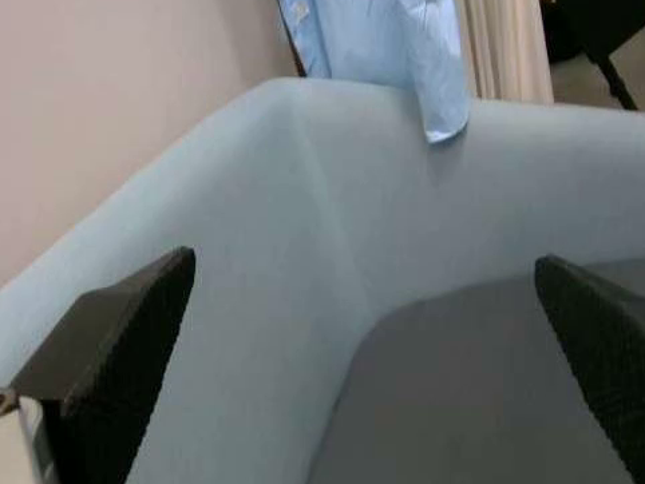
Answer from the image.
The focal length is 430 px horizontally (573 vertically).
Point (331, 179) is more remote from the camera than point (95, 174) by 160 mm.
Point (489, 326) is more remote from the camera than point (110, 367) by 576 mm.
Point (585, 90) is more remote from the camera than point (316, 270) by 1308 mm.
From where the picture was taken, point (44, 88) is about 513 mm away.
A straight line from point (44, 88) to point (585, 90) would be 2194 mm long.
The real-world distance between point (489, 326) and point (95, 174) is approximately 581 mm.
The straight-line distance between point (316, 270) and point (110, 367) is 625 mm.
